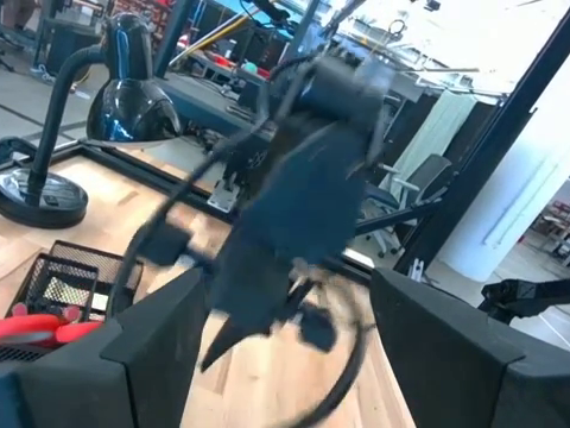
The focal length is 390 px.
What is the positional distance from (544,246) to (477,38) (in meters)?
2.456

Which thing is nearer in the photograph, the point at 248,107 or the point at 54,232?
the point at 54,232

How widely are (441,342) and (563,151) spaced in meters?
4.004

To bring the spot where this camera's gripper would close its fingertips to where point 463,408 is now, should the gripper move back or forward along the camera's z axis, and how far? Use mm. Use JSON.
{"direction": "back", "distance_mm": 41}

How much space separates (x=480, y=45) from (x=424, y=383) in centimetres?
468.0

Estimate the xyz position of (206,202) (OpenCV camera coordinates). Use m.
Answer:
(-0.159, -0.022, 0.760)

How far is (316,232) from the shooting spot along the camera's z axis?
0.718ft

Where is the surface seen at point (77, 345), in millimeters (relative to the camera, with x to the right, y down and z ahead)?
(-34, 21, 59)

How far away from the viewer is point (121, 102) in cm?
46.5

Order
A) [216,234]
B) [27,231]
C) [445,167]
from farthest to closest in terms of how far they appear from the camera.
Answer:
[445,167], [216,234], [27,231]

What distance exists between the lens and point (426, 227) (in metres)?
0.781

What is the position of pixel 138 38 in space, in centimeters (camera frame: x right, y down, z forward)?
(-17.7, -21.1, 44.9)

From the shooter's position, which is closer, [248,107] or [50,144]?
[50,144]

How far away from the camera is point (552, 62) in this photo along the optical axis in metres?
0.649

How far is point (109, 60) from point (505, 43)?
14.441 feet

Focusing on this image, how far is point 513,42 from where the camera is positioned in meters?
3.854

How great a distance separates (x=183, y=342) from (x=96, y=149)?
756mm

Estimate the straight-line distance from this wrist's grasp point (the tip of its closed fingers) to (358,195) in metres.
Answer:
0.116

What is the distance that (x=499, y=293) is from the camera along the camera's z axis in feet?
2.697

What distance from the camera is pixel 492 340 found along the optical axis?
6.7cm

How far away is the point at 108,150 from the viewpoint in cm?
75.4

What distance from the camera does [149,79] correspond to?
47.7 cm

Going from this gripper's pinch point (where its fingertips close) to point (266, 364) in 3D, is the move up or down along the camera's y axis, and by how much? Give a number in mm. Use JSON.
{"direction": "down", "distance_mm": 166}

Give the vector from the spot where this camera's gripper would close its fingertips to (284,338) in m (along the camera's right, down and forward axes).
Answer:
(-0.003, 0.152, 0.424)

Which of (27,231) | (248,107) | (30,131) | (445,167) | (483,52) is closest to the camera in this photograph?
(27,231)

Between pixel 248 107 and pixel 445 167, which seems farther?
pixel 445 167

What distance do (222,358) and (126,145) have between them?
0.286 m
